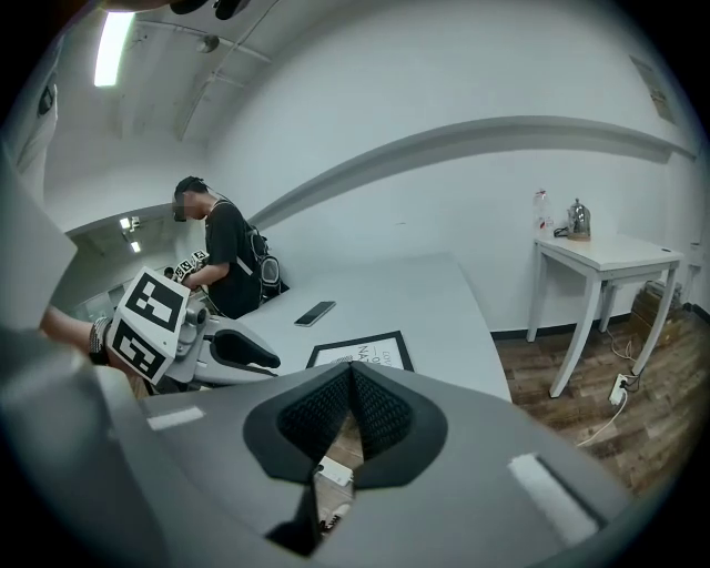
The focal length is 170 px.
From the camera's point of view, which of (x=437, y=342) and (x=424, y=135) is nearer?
(x=437, y=342)

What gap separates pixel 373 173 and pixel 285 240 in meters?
1.08

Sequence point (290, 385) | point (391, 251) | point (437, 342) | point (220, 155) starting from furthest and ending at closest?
1. point (220, 155)
2. point (391, 251)
3. point (437, 342)
4. point (290, 385)

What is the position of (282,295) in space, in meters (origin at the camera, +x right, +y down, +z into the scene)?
(-0.436, 0.083, 0.959)

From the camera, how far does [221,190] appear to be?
5.458 ft

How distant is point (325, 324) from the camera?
49.3 cm

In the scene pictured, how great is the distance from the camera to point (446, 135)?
0.74 m

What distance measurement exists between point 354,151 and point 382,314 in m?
1.02

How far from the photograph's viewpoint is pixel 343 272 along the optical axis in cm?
113.3

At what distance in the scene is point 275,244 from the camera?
1730 millimetres

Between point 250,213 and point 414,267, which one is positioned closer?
point 414,267

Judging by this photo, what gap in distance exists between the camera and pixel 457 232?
3.077 feet

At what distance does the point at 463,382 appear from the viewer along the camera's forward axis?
0.20 m

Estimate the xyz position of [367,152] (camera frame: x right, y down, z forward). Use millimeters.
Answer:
(80, -796, 877)

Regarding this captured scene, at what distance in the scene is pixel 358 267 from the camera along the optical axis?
1.13 m

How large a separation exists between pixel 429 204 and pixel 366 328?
93.1cm

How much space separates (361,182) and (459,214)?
70.4 centimetres

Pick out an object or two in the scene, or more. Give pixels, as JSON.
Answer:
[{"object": "white side table", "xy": [606, 260]}]
